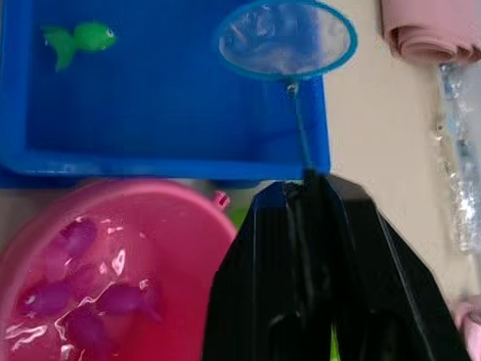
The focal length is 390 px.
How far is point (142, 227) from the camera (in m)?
0.212
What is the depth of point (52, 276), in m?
0.189
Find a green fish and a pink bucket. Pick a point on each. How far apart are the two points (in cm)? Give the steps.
Green fish: pixel (95, 36), depth: about 21.8 cm
Pink bucket: pixel (170, 253), depth: about 21.7 cm
Gap across the image: about 13.1 cm
Depth gap = 21.8 - 21.7 = 0.1 cm
Total distance = sqrt(gap across the image^2 + depth gap^2) = sqrt(13.1^2 + 0.1^2) = 13.1 cm
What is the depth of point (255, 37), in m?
0.221
